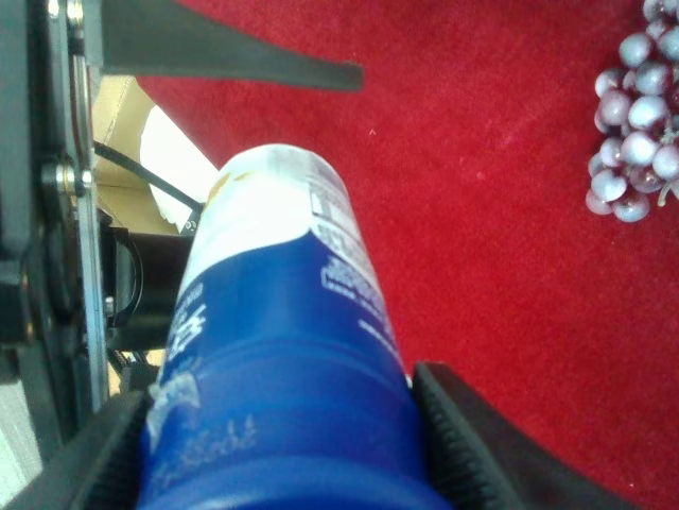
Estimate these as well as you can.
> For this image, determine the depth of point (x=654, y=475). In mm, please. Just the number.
401
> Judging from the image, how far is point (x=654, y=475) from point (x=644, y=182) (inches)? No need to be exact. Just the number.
7
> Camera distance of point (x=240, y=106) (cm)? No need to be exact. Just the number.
63
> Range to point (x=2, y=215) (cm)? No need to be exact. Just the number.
16
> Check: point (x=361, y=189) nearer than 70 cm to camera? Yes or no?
Yes
